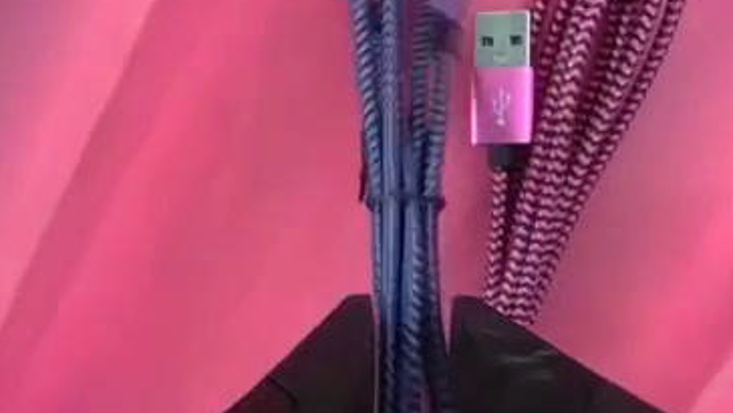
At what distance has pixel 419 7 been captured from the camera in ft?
0.438

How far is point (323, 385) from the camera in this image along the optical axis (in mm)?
72

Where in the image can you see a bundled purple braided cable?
(395, 85)

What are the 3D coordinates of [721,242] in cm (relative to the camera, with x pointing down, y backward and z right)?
(0.9, -15.5, 8.4)

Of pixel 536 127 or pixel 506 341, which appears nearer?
pixel 506 341

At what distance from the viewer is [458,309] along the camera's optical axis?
0.098 meters

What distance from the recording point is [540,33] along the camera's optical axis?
0.143 meters

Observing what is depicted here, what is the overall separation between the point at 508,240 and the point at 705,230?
0.051 metres

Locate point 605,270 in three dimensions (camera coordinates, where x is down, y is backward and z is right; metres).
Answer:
(0.015, -0.157, 0.057)

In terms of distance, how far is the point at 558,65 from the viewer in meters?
0.139

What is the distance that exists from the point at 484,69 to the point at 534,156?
0.022m

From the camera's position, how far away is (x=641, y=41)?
137 mm

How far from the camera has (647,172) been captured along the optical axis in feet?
0.504

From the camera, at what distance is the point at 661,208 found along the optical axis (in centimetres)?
15.5

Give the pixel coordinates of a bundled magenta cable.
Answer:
[580,103]
